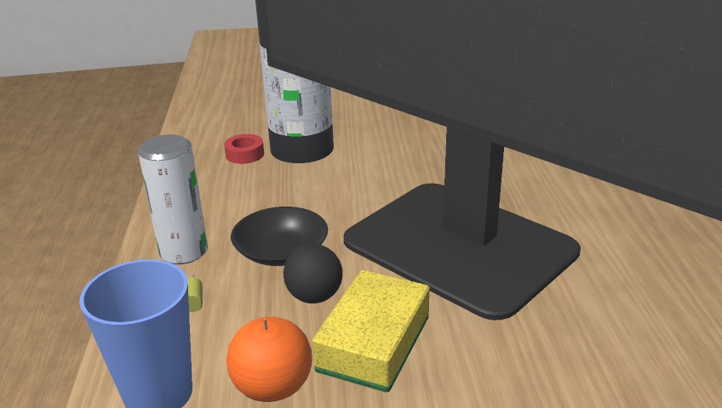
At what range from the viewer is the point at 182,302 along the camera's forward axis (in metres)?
0.57

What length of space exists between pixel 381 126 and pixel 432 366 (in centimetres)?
49.9

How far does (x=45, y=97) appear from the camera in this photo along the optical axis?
3.32 metres

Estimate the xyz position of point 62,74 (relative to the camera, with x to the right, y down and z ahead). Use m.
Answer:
(-1.432, -0.623, 3.558)

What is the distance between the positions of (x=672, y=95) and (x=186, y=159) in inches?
17.78

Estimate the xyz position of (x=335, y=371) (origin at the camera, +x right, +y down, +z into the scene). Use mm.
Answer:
(-23, 146, 644)

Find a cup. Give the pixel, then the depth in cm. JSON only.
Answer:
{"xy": [146, 343], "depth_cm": 56.1}

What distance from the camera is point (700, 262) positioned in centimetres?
78.0

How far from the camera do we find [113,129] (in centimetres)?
301.2

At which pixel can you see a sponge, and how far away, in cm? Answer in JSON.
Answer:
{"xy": [371, 331], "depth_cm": 64.3}

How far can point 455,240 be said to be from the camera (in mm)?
809

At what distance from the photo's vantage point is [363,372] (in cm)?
63.0

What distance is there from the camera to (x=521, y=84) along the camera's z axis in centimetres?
66.9

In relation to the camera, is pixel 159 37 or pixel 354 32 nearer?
pixel 354 32

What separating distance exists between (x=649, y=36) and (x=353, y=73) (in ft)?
1.10

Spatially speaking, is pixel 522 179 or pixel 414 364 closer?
pixel 414 364

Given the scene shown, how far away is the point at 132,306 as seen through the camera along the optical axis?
0.63 meters

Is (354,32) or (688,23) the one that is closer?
(688,23)

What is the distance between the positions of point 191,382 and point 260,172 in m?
0.39
